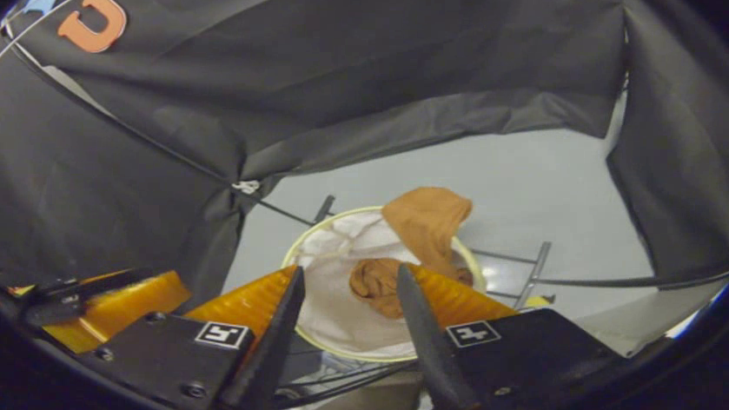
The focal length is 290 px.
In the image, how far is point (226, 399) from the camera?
2.17 inches

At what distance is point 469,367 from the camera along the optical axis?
0.071 meters

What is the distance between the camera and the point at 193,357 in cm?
6.5

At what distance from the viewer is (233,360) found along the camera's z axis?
0.069 m

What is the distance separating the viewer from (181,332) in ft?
0.250

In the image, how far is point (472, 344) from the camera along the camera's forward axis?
8.2 cm

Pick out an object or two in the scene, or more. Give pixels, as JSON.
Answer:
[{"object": "hamper", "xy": [347, 335]}]
